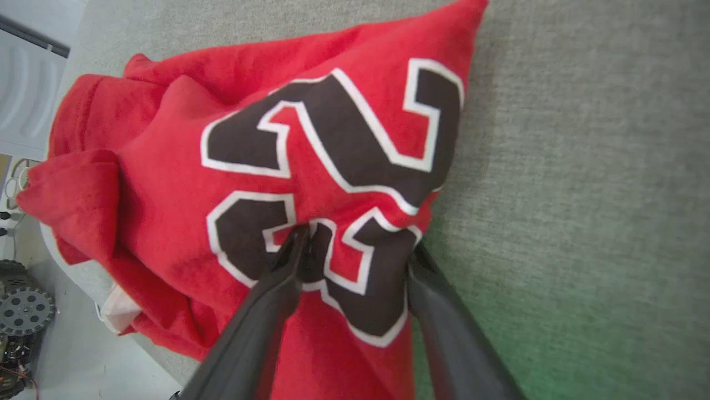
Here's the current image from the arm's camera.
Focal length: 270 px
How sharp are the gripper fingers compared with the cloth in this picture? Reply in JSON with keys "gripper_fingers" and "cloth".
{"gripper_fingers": "blurry", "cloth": "fairly sharp"}

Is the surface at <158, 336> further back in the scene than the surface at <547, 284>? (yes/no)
Yes

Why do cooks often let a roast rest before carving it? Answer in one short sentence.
Resting helps the meat hold on to its juices when it is cut.

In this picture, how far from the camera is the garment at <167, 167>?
About 0.101 meters

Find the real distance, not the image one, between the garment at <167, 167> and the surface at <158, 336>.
About 0.100 meters

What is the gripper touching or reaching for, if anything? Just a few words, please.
Red fabric with black-and-white markings

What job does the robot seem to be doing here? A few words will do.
Handling or folding clothing

